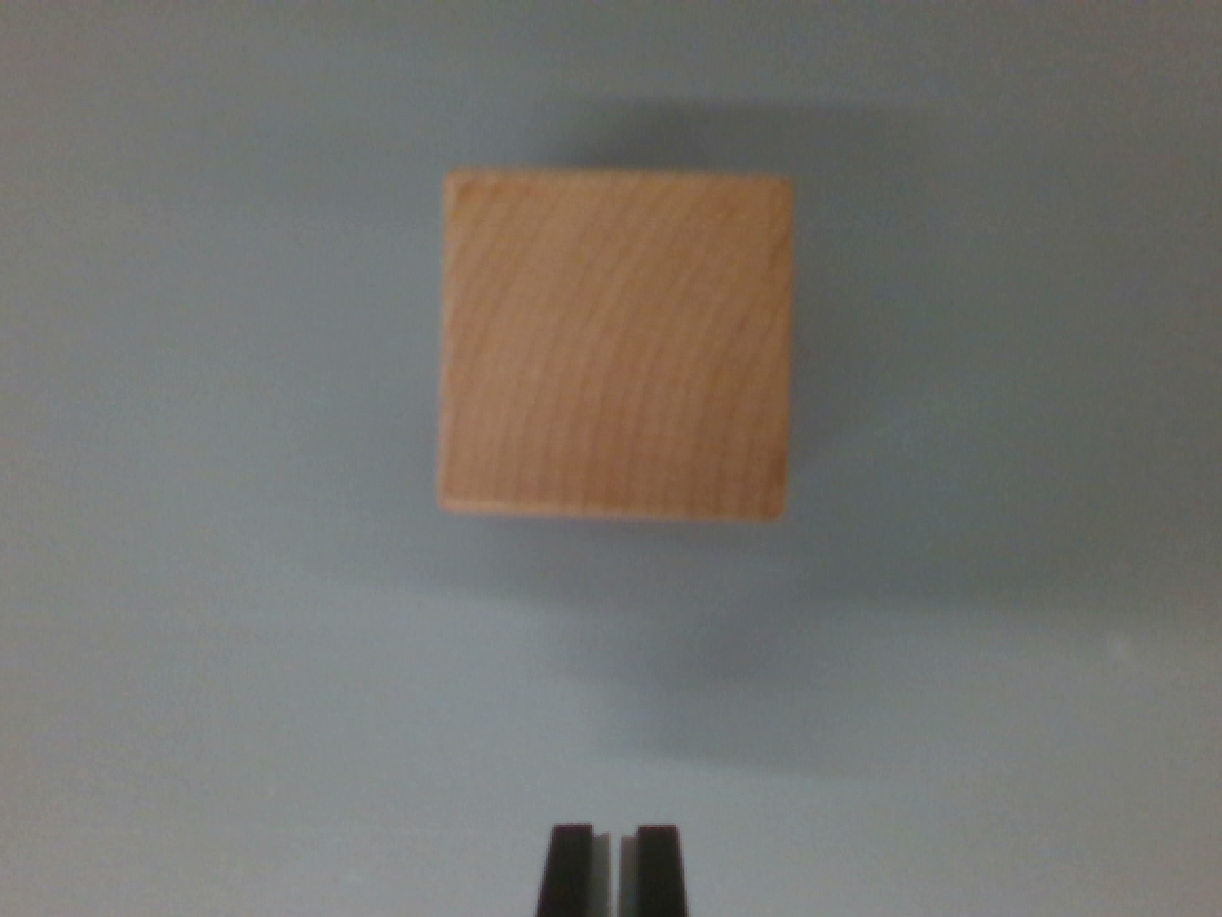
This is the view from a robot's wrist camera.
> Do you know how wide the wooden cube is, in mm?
44 millimeters
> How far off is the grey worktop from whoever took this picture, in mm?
190 millimeters
